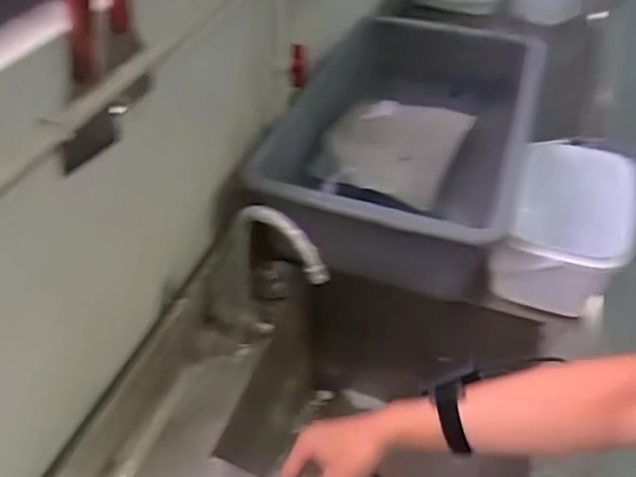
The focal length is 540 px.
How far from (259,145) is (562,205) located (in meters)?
0.65

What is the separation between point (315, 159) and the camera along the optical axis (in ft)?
3.48

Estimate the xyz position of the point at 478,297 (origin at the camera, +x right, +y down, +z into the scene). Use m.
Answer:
(0.274, 0.102, 0.939)

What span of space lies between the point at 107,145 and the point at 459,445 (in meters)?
0.53

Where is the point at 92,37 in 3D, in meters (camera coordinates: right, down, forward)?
(-0.226, -0.200, 0.527)

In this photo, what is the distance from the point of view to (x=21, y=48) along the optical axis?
0.50 meters

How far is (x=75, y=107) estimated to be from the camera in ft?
1.83

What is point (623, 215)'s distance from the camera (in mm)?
1205

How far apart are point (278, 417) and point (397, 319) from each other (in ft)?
1.43

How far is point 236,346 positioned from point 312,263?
297 millimetres

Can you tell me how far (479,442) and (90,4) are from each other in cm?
56.2

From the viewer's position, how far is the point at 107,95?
0.60 metres

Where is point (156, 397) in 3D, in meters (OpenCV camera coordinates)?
(-0.230, 0.226, 0.758)

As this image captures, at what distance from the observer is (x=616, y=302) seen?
130.2 cm

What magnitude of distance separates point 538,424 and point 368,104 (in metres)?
1.06

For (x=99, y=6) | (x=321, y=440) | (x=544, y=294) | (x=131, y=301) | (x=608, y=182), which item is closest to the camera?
(x=99, y=6)

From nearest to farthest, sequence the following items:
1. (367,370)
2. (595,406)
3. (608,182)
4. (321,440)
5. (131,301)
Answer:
1. (595,406)
2. (321,440)
3. (131,301)
4. (608,182)
5. (367,370)

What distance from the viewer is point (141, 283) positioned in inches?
32.27

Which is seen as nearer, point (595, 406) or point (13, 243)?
point (595, 406)

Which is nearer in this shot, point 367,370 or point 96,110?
point 96,110

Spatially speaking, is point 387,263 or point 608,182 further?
point 608,182

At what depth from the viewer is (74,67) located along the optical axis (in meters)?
0.53

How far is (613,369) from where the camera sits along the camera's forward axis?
463 millimetres
